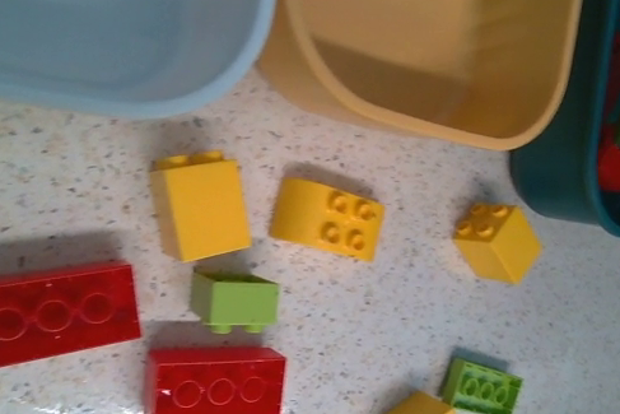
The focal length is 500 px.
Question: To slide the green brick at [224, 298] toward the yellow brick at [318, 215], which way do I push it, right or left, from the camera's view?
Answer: right

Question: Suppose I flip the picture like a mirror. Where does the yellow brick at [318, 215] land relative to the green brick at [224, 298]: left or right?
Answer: left

